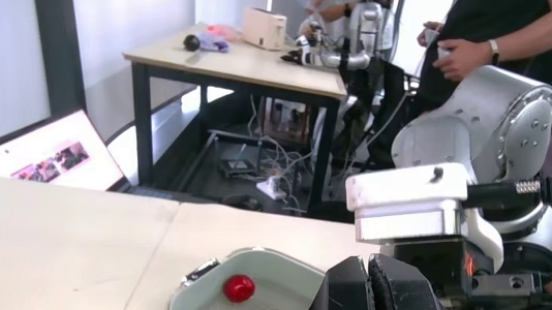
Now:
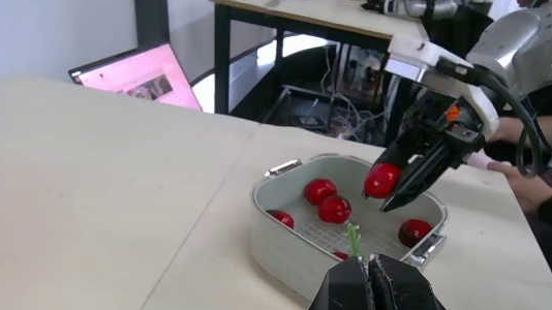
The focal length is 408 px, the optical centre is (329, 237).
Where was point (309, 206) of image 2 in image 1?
[228, 302]
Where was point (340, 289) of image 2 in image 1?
on the gripper
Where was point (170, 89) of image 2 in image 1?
[85, 156]
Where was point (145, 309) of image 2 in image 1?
out of view
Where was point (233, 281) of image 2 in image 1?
out of view
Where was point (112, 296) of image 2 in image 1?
out of view
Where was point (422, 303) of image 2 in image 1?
on the gripper
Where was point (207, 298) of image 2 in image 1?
out of view
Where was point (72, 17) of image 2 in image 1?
out of view
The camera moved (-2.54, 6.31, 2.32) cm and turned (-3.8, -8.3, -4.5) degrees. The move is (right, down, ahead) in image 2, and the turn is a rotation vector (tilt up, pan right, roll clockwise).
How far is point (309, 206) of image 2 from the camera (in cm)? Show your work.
Match in image 1: (228, 302)
Lens distortion: small
Without the rotation = (228, 302) rotated by (3.8, 8.3, 4.5) degrees = (286, 268)
Parallax in y = 268 − 206 = 62 px
Pixels from centre = 268 − 237 = 31 px
Depth = (focal length × move down − pixels from centre × move ahead) / parallax = (408 × 6.31 − 31 × 2.32) / 62 = (2574.48 − 71.92) / 62 = 2502.56 / 62 = 40.4 cm
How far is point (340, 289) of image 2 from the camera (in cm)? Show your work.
Match in image 1: it moves with the camera, so can't triangulate
Depth ≈ 7.4 cm
